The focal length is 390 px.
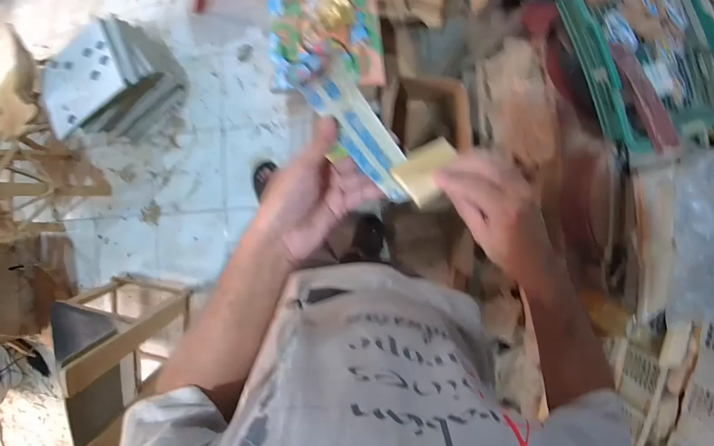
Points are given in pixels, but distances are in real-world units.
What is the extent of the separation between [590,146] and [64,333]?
4.167 feet

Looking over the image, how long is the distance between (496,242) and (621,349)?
57.5 cm

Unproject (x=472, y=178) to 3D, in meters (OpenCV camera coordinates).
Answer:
(0.102, -0.039, 0.326)

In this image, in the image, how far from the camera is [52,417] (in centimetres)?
126.3

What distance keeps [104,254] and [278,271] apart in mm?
1350

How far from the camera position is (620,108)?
34.6 centimetres

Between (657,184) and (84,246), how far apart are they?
1.76 metres

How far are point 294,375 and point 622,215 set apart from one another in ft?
1.76

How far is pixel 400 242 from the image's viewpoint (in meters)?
1.36

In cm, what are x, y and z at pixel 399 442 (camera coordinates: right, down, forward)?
(3.0, 13.8, 21.5)

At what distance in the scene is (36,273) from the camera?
1.12 meters

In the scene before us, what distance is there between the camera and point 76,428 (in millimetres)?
531

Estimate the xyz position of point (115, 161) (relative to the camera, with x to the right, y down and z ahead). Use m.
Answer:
(-0.923, -0.238, 1.260)

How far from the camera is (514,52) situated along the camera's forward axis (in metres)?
0.81

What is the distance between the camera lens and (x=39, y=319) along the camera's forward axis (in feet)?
3.86

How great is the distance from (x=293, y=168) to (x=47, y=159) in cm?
146.3

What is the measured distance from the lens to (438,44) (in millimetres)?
1237

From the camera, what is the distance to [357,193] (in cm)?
35.4
